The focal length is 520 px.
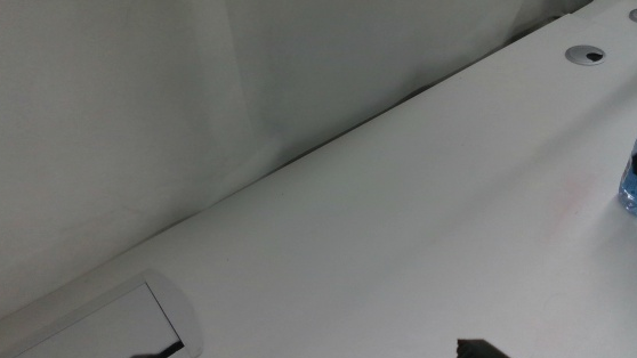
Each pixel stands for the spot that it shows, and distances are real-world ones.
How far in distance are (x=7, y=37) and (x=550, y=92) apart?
551 millimetres

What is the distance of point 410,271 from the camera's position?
47.3cm

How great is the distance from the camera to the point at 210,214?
0.563m

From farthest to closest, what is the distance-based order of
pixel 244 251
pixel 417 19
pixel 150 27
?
pixel 417 19, pixel 244 251, pixel 150 27

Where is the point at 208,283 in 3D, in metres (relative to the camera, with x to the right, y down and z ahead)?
(-0.107, 0.101, 0.503)

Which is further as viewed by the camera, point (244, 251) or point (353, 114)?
point (353, 114)

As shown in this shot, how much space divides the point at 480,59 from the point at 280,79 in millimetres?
352

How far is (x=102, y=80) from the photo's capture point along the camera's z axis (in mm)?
421

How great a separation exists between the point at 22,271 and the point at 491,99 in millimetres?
530

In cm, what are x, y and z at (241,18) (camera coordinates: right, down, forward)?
(-6.8, -14.1, 46.2)

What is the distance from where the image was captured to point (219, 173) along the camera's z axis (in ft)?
1.834

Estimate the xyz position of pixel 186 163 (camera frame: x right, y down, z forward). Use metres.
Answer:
(-0.131, -0.015, 0.521)

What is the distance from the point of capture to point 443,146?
57.6 centimetres

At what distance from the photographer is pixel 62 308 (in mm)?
507

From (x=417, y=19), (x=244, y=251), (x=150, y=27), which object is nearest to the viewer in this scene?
(x=150, y=27)

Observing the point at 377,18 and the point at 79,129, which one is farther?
the point at 377,18

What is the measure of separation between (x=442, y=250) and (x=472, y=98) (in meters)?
0.232

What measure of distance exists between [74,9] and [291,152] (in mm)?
285

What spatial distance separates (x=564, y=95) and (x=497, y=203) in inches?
7.70

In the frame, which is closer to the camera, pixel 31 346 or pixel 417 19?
pixel 31 346

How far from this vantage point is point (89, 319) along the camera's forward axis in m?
0.495

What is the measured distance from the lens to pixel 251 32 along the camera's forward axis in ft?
1.562

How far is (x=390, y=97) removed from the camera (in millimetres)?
669
